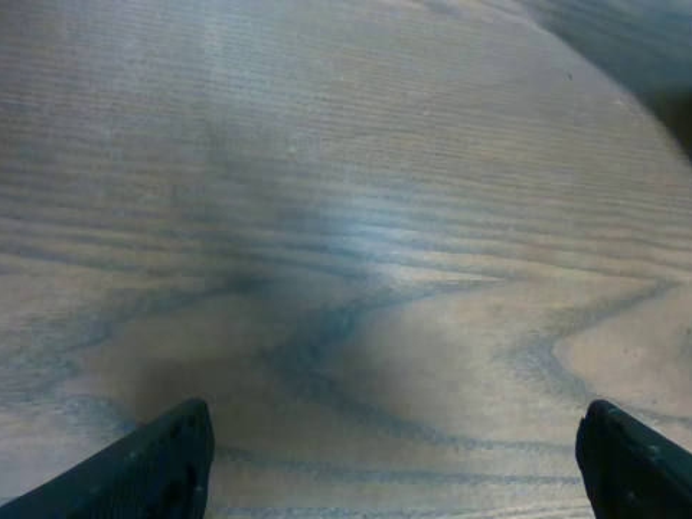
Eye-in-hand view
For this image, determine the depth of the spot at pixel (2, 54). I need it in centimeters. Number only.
21.5

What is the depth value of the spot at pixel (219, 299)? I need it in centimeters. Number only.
19.3

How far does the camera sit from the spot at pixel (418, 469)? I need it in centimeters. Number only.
18.1

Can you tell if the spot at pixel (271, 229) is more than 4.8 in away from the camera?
Yes.

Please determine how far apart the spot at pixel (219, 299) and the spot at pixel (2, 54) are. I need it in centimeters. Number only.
14.4

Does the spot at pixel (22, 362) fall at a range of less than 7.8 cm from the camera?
No.

